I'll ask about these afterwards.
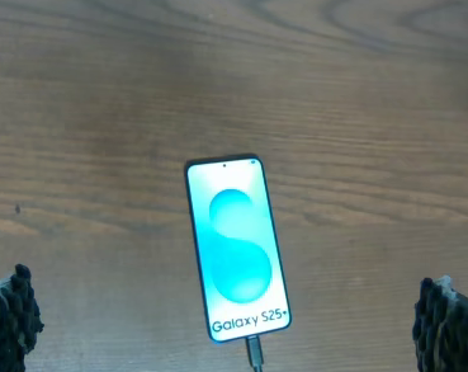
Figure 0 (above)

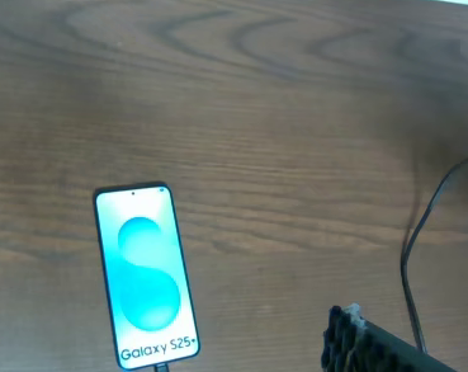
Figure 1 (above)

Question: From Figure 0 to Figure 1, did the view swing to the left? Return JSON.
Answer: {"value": "no"}

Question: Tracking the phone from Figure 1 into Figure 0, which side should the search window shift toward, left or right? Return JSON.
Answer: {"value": "right"}

